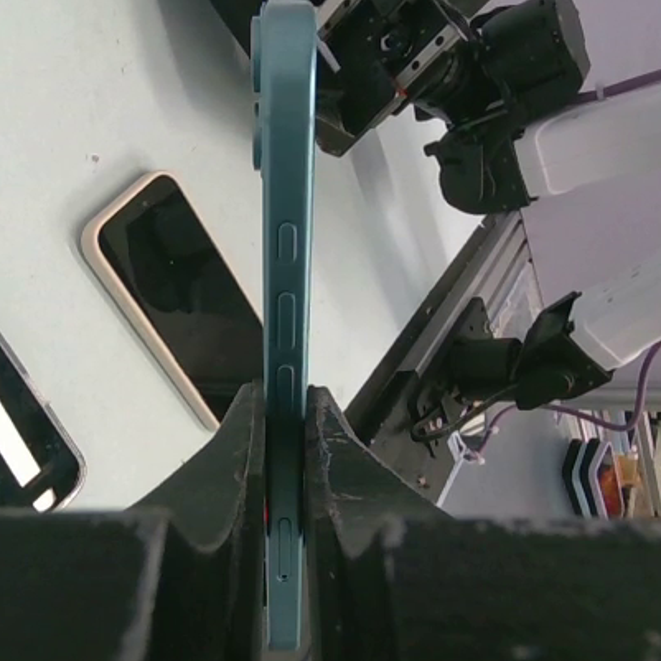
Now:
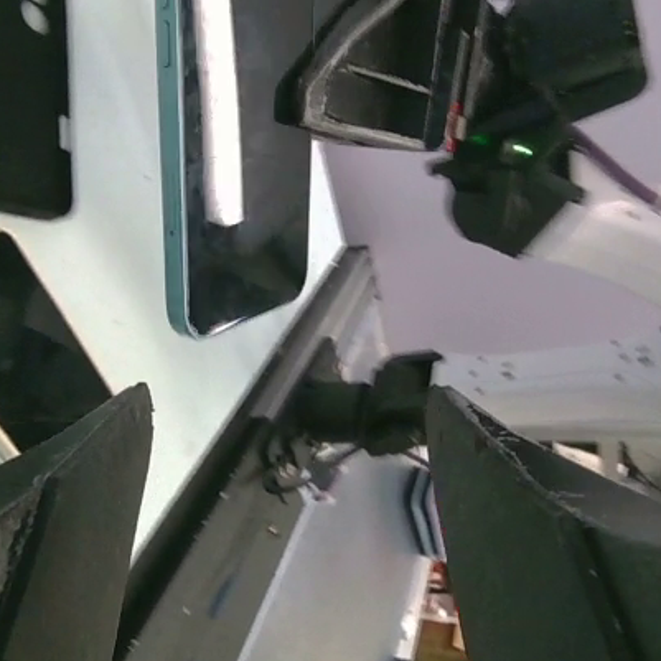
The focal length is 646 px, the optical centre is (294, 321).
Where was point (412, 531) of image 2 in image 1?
[572, 504]
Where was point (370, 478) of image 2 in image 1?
[523, 447]
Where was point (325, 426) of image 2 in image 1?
[475, 381]
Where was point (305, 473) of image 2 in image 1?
[454, 428]
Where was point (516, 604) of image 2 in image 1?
on the gripper
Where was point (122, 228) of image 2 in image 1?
hidden
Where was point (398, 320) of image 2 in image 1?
[553, 285]
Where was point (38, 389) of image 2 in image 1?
[201, 321]
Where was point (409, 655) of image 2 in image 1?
hidden
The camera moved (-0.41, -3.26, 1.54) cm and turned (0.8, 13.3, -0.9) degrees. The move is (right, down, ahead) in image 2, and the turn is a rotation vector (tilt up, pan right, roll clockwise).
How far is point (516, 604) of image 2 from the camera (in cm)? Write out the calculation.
Same point in image 1: it moves with the camera, so can't triangulate
Depth by eye ≈ 8.8 cm
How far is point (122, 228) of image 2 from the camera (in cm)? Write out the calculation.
Same point in image 1: hidden, so can't triangulate
Depth by eye ≈ 42.7 cm
